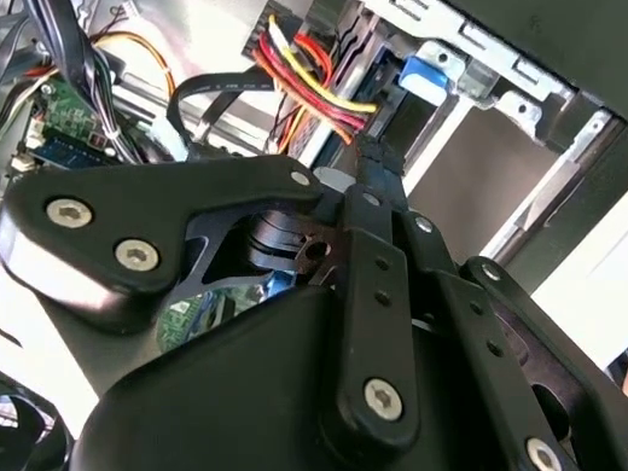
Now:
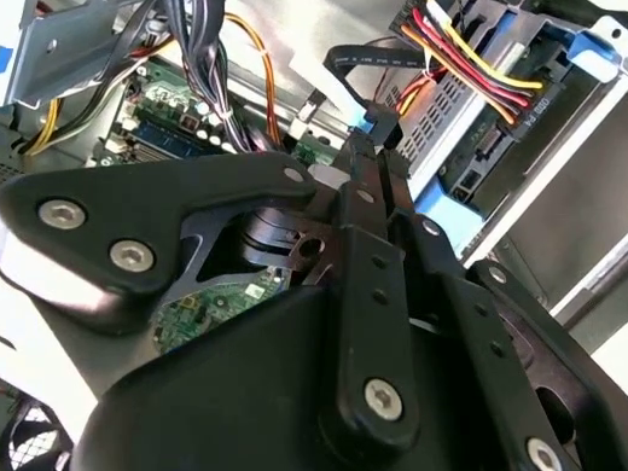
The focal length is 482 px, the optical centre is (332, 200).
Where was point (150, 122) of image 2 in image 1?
[58, 140]
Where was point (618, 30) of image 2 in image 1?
[444, 55]
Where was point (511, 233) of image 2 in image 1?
hidden
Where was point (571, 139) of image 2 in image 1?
[420, 160]
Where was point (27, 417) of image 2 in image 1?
out of view
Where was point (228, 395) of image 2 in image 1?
on the gripper
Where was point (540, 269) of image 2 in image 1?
hidden
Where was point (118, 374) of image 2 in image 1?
on the gripper
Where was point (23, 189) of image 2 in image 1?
on the gripper
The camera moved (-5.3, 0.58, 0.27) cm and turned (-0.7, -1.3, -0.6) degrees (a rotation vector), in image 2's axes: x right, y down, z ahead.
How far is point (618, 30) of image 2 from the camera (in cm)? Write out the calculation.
Match in image 1: (444, 55)
Lens distortion: small
With the camera's turn undone = (444, 55) rotated by (0.7, 1.3, 0.6) degrees = (458, 49)
Disparity in x = 458 - 618 = -160 px
Pixels from centre = 458 - 332 = 126 px
Depth = (focal length * move right - pixels from centre * move ahead) / disparity = (482 * (-5.3) - 126 * 0.27) / (-160) = (-2554.6 - 34.02) / (-160) = -2588.62 / (-160) = 16.2 cm
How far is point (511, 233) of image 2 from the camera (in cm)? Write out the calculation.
Match in image 1: hidden, so can't triangulate
Estimated depth: about 29.4 cm
